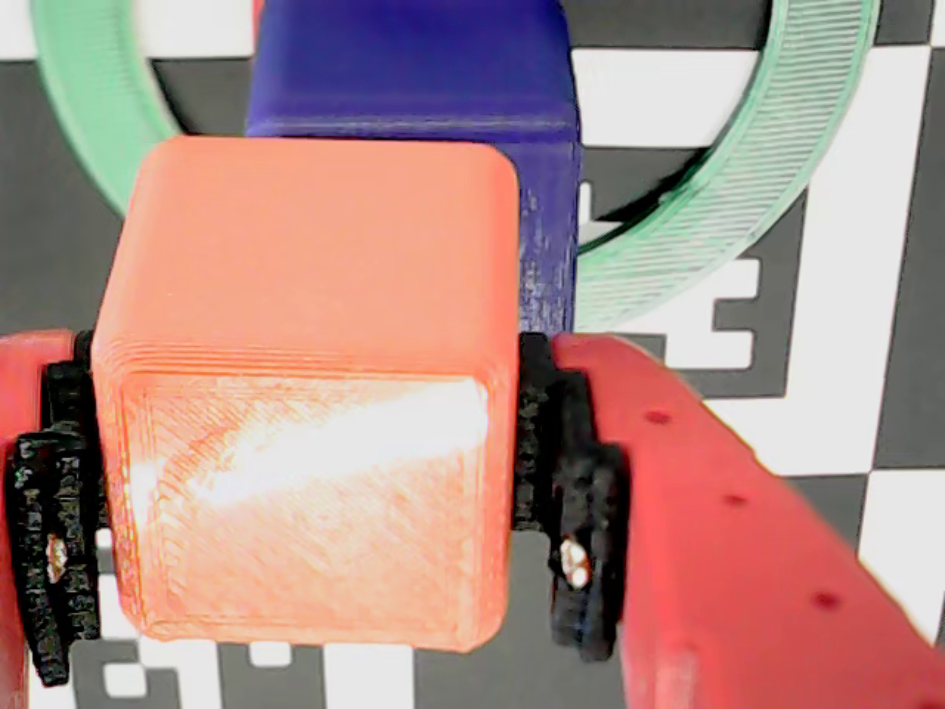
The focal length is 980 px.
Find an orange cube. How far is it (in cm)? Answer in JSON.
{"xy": [306, 343], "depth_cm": 10.4}
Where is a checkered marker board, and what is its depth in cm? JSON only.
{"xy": [812, 340], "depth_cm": 24.6}
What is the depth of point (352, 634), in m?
0.117
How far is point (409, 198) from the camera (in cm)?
11.8
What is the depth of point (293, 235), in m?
0.113
